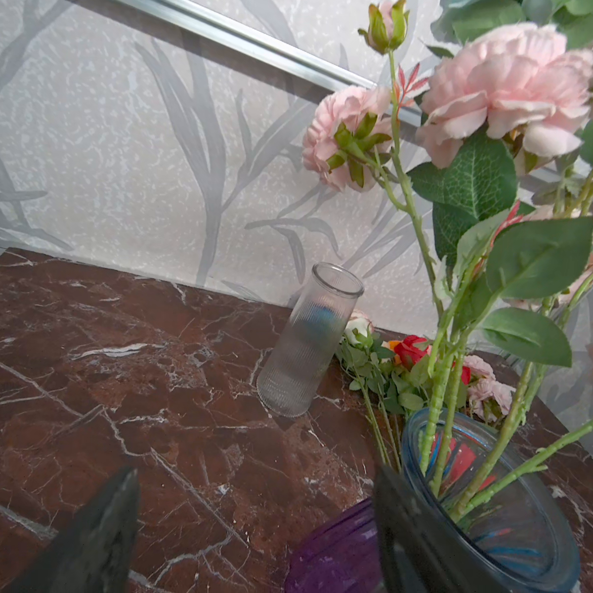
<question>Pulling the pink bloom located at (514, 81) to centre it in the picture: is the trailing edge its right or left side? Return JSON.</question>
<answer>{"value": "right"}</answer>
<question>From the camera's perspective, if the gripper moves sideways to knock the pink bloom aside, is the gripper side closest to the pink bloom its right or left? Return JSON.</question>
<answer>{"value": "right"}</answer>
